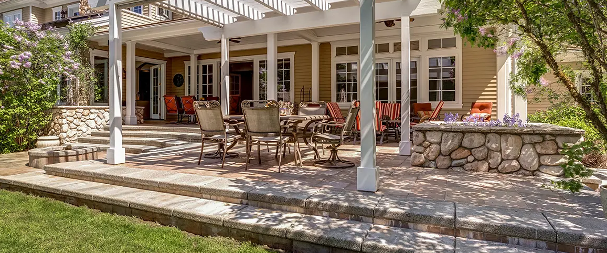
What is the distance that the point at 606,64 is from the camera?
258 cm

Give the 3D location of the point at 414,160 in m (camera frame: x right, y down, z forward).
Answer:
(1.39, 0.43, 4.44)

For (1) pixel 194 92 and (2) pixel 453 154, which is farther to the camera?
(1) pixel 194 92

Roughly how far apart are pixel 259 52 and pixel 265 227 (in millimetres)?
8130

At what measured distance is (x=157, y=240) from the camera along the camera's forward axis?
2571 millimetres

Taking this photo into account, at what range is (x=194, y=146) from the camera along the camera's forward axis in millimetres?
6586

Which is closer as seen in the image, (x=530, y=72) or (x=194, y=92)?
(x=530, y=72)

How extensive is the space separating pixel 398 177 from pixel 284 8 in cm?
407

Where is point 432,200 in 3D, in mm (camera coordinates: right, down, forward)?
(1006, 581, 2779)

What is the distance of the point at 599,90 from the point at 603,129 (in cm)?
34

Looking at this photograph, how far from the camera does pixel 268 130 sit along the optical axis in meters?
4.21

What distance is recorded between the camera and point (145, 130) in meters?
8.04

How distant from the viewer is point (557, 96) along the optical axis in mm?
4363

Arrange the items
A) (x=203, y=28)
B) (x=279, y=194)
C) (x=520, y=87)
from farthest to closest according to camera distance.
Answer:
(x=203, y=28) → (x=520, y=87) → (x=279, y=194)

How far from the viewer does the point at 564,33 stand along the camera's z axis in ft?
10.2

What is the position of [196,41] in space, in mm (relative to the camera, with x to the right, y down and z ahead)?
(-2903, -2324, 9687)

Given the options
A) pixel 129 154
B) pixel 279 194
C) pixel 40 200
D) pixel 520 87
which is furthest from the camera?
pixel 129 154

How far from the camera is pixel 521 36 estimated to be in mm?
4099

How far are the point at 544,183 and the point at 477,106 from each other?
4453 mm

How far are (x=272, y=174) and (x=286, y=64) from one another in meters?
6.34

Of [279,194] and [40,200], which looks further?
[40,200]

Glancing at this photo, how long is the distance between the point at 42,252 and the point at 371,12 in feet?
10.1

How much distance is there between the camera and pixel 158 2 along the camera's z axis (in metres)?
5.17
